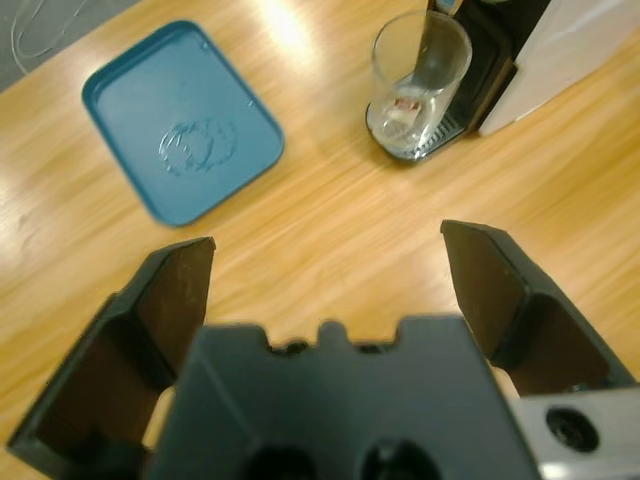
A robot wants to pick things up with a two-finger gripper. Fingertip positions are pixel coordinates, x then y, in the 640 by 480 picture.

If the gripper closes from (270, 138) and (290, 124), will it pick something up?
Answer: No

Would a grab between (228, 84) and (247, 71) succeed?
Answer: Yes

